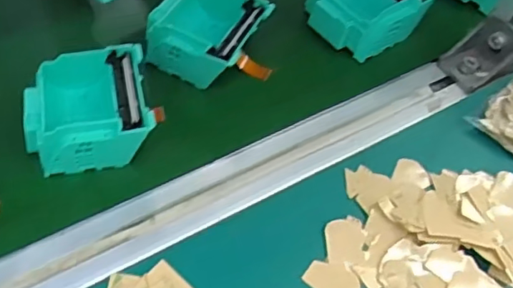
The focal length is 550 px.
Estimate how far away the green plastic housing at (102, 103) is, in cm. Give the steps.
Endpoints: (22, 112), (164, 112)
Real size ≈ 9.4 cm
Size in the image = 164 - 22 = 142 px
Distance from the camera = focal length · real size / size in the image = 550 · 9.4 / 142 = 36.4 cm
